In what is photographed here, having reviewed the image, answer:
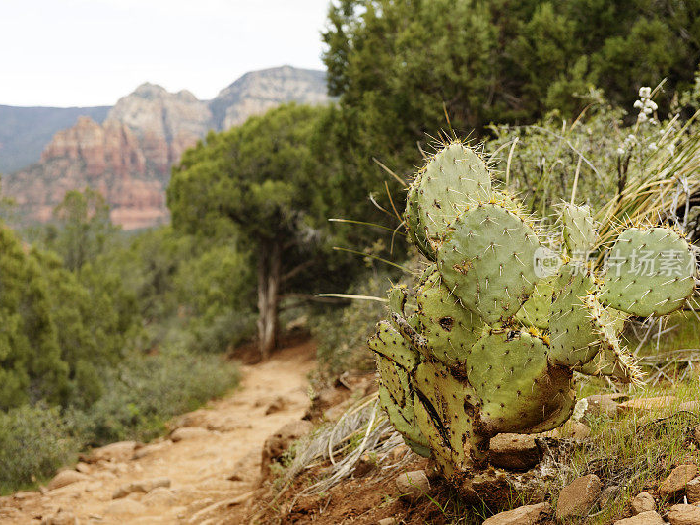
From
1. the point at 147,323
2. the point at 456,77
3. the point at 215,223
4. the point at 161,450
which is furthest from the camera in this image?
the point at 147,323

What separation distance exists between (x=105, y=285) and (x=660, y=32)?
38.8 feet

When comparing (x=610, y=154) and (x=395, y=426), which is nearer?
(x=395, y=426)

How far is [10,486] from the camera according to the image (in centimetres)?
627

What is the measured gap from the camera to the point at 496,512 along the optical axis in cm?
190

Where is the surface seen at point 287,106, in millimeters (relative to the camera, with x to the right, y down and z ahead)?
(-1656, -4158, 14485)

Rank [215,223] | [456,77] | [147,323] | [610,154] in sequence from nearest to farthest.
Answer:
[610,154]
[456,77]
[215,223]
[147,323]

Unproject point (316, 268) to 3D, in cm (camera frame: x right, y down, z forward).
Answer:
(-91, 16, 1480)

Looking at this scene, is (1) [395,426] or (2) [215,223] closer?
(1) [395,426]

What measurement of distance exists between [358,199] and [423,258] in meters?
8.04

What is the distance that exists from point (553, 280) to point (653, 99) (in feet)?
22.7

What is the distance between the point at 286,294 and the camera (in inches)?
582

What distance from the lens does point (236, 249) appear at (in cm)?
1501

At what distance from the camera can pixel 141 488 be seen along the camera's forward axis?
475cm

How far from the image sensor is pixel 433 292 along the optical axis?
77.3 inches

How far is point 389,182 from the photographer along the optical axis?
884 cm

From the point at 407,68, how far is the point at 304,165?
4521mm

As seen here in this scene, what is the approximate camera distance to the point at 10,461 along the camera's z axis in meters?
6.39

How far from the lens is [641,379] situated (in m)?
2.65

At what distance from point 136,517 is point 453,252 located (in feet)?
11.8

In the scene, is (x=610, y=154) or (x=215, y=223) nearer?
(x=610, y=154)

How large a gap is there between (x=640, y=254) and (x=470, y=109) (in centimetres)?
713

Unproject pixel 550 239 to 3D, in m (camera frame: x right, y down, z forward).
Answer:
(0.79, -0.09, 2.12)
